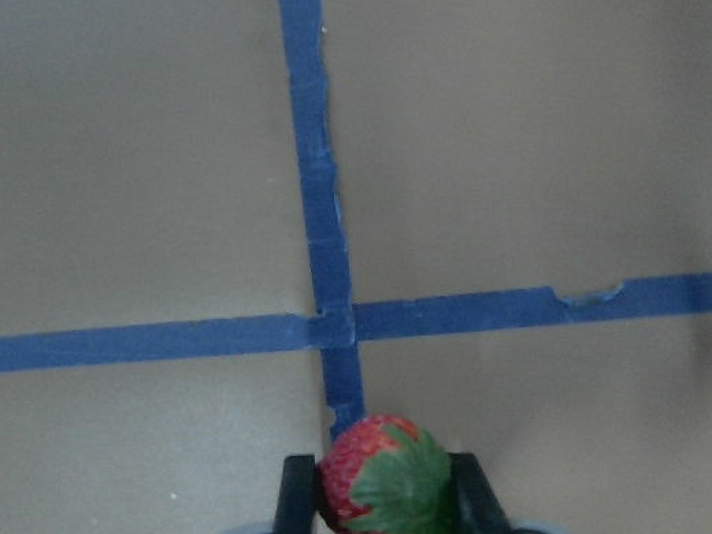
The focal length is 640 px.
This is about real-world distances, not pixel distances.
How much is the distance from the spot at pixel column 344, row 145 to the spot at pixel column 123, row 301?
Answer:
~2.8 inches
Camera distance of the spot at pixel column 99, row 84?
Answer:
~6.2 inches
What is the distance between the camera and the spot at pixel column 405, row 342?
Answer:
~6.5 inches
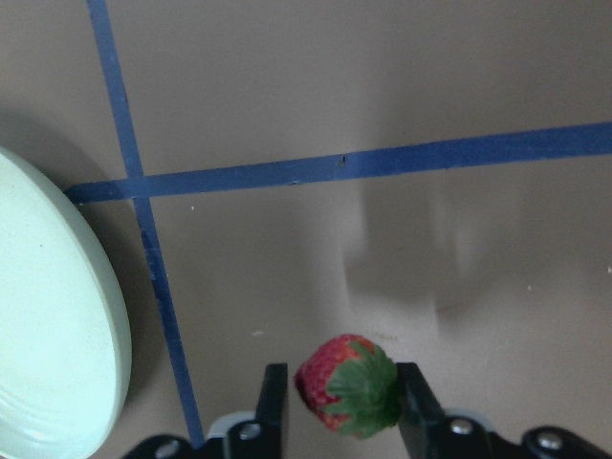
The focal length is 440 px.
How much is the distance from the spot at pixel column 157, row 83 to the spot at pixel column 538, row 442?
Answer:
~7.1 inches
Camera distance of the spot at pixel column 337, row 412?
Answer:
~5.3 inches
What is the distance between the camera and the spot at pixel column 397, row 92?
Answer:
~6.1 inches
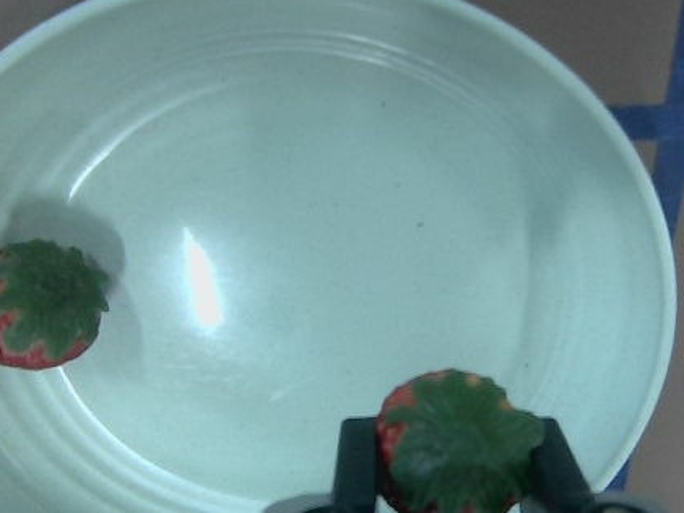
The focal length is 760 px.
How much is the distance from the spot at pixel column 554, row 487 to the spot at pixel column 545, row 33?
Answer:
~4.4 inches
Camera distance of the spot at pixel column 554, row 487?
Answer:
~4.8 inches
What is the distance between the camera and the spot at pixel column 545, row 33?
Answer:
~7.2 inches
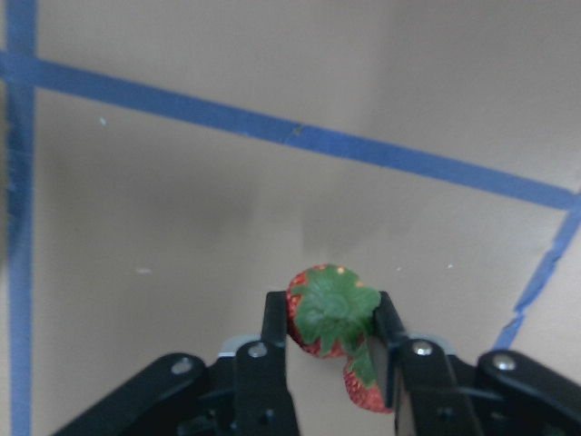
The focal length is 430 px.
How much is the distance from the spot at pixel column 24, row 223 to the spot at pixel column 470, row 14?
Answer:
~7.5 inches
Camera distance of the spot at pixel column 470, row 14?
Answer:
~6.2 inches
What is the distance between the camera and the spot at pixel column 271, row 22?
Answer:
~5.9 inches
